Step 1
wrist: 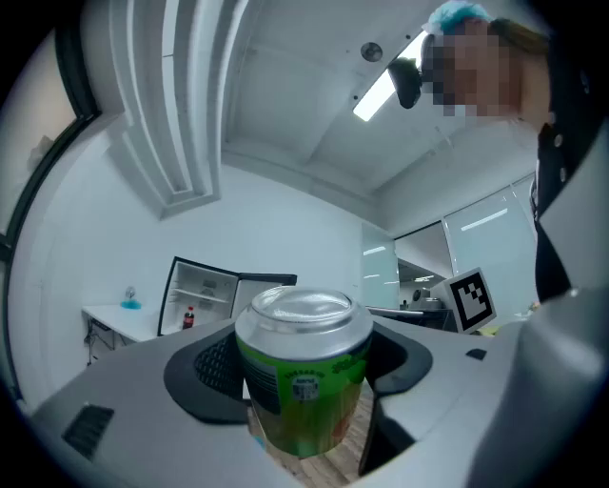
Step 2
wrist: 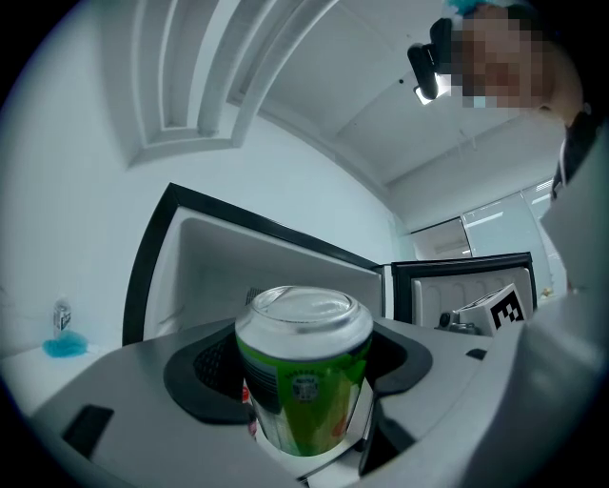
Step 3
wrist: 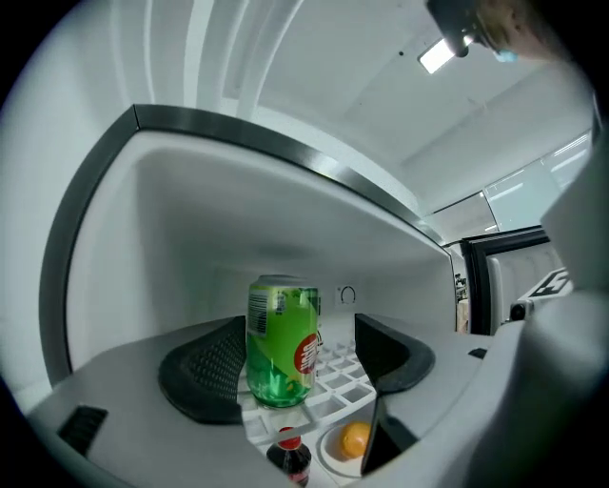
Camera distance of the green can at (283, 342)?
roughly 0.09 metres

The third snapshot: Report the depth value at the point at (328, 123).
roughly 1.43 metres

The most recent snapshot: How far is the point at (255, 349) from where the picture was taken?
roughly 0.10 metres

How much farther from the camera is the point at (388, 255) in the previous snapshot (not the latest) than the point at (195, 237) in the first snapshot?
0.30 metres

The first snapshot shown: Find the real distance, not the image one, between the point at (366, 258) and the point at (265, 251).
roughly 1.38 metres

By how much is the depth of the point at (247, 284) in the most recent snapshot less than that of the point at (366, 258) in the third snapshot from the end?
1.69 metres

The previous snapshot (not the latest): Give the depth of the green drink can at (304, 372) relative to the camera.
roughly 0.06 metres

